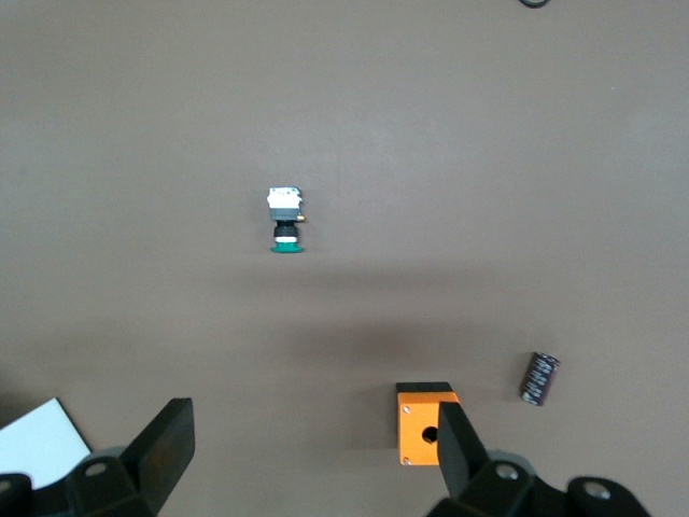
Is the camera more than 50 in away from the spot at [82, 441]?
No.

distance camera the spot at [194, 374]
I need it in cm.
55.0

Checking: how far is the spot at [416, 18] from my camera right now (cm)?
48.7

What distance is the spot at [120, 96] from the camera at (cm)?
50.4

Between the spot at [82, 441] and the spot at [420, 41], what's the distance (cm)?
67.7

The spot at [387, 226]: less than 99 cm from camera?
Yes.

